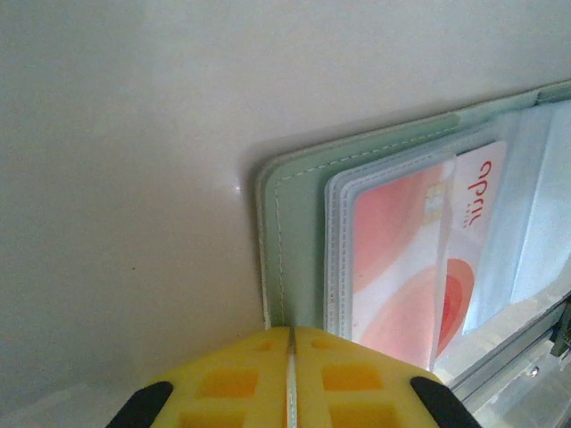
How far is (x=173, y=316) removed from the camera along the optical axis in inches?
2.89

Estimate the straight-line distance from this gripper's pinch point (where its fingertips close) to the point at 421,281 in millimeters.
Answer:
42

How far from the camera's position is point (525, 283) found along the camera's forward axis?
0.543ft

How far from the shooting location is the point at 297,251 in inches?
3.11

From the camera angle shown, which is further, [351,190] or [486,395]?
[486,395]

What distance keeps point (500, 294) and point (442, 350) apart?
4.2 centimetres

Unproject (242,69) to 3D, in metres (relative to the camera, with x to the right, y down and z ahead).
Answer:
(-0.007, -0.025, 0.060)

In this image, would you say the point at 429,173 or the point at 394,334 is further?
the point at 394,334

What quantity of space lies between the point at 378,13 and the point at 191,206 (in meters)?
0.053

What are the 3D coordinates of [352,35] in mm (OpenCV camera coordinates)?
(13, -35, 69)

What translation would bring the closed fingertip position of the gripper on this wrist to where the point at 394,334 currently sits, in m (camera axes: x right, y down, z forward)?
(0.032, 0.003, 0.015)

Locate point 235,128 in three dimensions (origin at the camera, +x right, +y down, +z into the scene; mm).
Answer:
(-9, -15, 64)

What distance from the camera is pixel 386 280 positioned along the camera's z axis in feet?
0.306

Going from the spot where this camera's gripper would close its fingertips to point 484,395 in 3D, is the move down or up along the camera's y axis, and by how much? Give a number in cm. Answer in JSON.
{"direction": "down", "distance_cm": 9.8}

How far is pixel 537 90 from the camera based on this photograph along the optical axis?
0.112 metres

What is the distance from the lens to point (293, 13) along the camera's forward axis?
6.1cm

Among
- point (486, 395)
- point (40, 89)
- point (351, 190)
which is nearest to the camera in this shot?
point (40, 89)

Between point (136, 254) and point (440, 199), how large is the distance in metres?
0.074

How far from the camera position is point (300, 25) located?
6.2 cm

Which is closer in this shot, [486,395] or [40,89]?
[40,89]

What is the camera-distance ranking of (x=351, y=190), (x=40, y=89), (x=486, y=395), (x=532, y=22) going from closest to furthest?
(x=40, y=89) → (x=351, y=190) → (x=532, y=22) → (x=486, y=395)

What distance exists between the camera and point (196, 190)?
65 millimetres

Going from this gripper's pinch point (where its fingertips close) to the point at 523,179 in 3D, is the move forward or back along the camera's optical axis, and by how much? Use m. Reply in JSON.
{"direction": "forward", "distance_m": 0.025}

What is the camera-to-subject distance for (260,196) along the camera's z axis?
0.071 m

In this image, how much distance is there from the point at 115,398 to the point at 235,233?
0.044m

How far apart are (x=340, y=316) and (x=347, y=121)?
0.161 feet

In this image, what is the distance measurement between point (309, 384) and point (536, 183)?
4.55 inches
